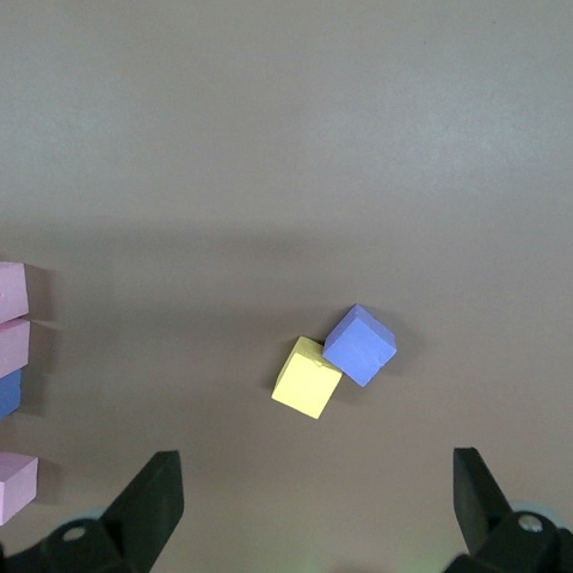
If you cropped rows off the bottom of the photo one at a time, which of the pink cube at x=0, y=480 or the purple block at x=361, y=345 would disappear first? The pink cube
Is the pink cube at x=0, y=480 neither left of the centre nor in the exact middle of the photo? No
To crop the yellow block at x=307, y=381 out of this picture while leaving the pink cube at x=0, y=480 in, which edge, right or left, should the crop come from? Right
